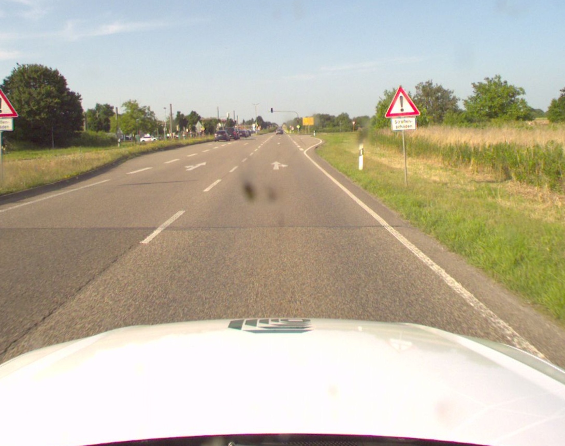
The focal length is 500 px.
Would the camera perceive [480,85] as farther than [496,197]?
Yes

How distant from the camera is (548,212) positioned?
896 cm

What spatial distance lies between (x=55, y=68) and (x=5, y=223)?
61.4m

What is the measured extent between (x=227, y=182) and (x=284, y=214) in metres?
5.70

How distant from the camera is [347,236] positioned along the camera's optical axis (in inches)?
283

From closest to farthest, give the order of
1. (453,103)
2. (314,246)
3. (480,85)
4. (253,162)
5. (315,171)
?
(314,246) → (315,171) → (253,162) → (453,103) → (480,85)

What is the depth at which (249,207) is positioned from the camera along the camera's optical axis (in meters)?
9.86

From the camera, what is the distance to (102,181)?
14.8 m

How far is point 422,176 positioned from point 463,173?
6.35 ft

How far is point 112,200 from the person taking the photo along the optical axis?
10.9 meters

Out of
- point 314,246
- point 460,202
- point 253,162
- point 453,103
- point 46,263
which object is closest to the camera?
point 46,263

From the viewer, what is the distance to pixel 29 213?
9.27m

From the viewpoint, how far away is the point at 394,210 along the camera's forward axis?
928 cm

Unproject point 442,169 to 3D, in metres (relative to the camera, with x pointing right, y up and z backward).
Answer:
(5.50, 1.88, -17.67)

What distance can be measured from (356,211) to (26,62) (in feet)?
207

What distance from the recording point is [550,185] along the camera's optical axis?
12.6 meters

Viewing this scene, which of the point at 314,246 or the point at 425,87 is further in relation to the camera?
the point at 425,87

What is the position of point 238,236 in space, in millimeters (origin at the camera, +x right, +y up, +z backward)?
(-633, -165, -7234)

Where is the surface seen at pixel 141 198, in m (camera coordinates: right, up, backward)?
(-3.14, 0.54, -11.07)

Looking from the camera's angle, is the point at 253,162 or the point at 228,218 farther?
the point at 253,162

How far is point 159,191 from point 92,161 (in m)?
8.22

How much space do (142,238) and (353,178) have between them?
28.9 ft

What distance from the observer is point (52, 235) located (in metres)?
7.25
